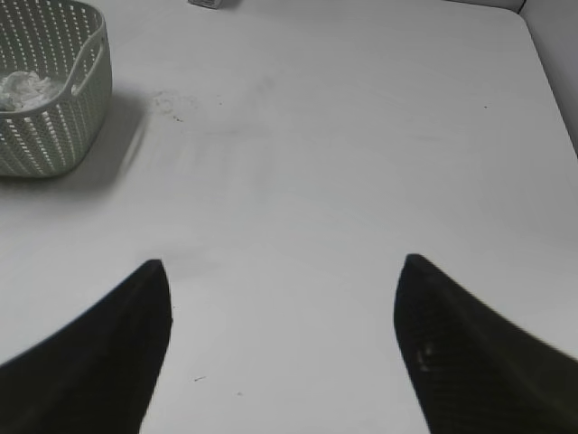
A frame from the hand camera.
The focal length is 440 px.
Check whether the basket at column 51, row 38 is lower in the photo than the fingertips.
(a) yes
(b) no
b
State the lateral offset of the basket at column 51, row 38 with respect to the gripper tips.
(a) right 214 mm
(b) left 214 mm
b
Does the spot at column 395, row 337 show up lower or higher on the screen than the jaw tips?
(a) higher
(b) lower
b
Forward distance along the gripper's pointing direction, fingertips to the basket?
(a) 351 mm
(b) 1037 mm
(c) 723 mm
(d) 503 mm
a
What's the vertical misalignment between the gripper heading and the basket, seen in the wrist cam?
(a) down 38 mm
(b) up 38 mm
b
